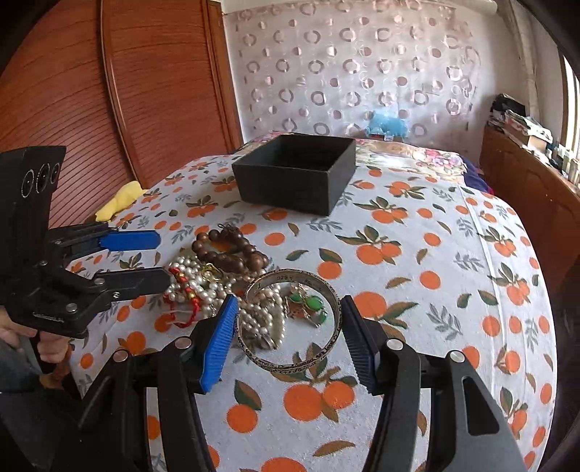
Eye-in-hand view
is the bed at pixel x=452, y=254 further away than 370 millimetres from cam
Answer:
No
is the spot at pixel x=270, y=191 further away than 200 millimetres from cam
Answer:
Yes
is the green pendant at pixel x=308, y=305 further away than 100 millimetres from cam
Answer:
Yes
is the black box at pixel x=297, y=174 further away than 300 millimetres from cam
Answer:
No
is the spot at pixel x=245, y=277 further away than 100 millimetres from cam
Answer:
Yes
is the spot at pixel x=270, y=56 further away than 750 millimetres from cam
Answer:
Yes
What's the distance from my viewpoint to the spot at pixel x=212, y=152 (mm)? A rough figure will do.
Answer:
Roughly 1225 millimetres from the viewpoint.
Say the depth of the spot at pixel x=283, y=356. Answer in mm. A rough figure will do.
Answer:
Roughly 142 millimetres.
